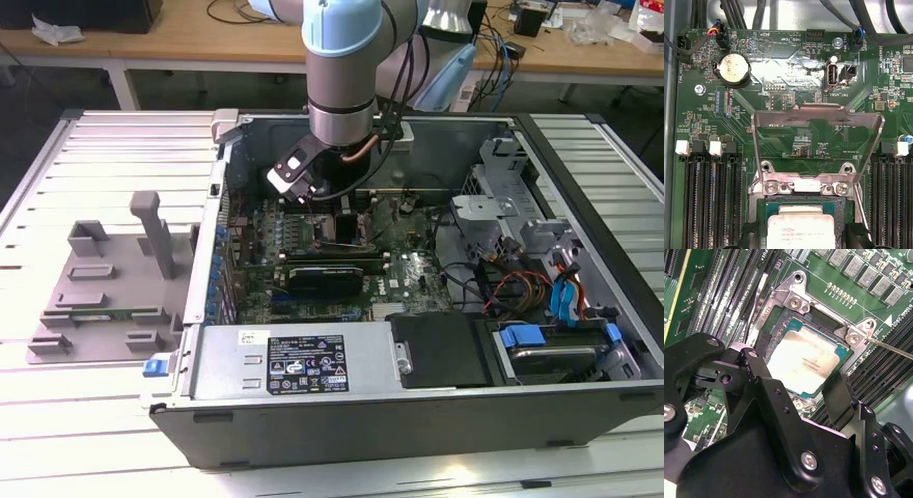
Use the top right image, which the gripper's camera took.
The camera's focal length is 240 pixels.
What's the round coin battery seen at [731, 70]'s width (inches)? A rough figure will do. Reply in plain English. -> A gripper closing on the round coin battery seen at [731, 70] needs an opening of about 1 in.
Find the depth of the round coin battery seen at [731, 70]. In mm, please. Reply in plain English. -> The round coin battery seen at [731, 70] lies at roughly 159 mm from the camera.
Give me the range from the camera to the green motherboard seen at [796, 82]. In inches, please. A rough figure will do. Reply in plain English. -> The camera is separated from the green motherboard seen at [796, 82] by 6 in.
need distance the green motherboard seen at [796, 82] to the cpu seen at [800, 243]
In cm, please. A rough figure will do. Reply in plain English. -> The straight-line distance between the green motherboard seen at [796, 82] and the cpu seen at [800, 243] is 11 cm.
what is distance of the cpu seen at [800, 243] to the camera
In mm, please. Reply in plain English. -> From where the picture was taken, the cpu seen at [800, 243] is about 146 mm away.
